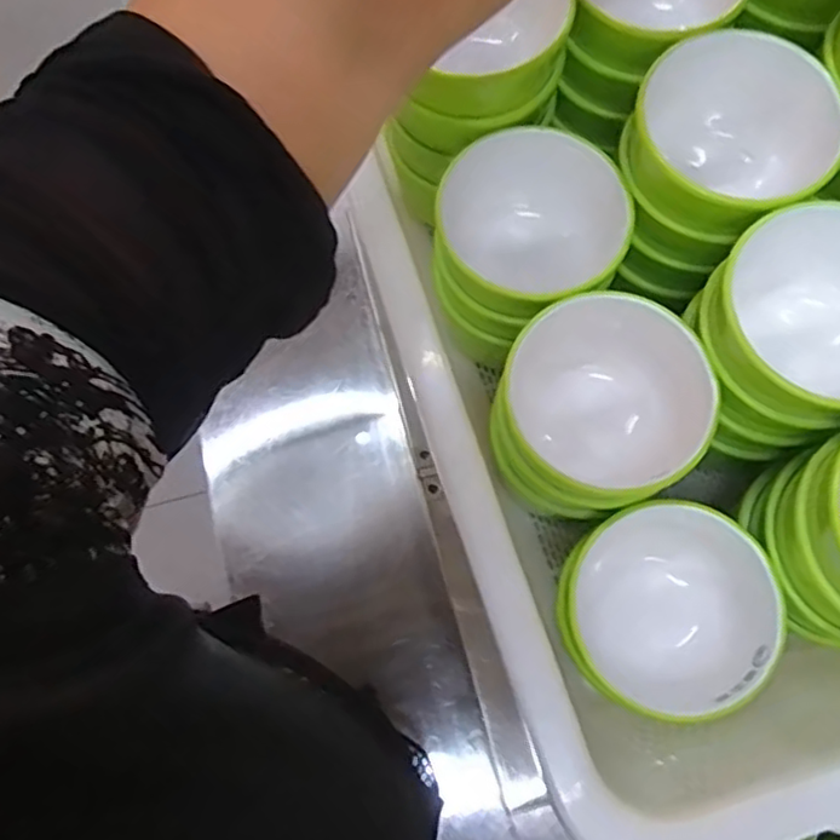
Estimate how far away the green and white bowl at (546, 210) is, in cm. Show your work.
Endpoints: (435, 221), (633, 221)
Real span: about 11.8 cm
Span in pixels = 633 - 435 = 198 px
Focal length: about 730 px
Distance = focal length * real span / span in pixels = 730 * 11.8 / 198 = 43.5 cm
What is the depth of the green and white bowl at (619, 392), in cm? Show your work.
Endpoints: (491, 408), (718, 407)
Real span: about 12.5 cm
Span in pixels = sqrt((718 - 491)^2 + (408 - 407)^2) = 227 px
Distance = focal length * real span / span in pixels = 730 * 12.5 / 227 = 40.2 cm
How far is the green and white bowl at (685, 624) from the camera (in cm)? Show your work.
Endpoints: (556, 610), (785, 610)
Real span: about 12.6 cm
Span in pixels = 785 - 556 = 229 px
Distance = focal length * real span / span in pixels = 730 * 12.6 / 229 = 40.2 cm
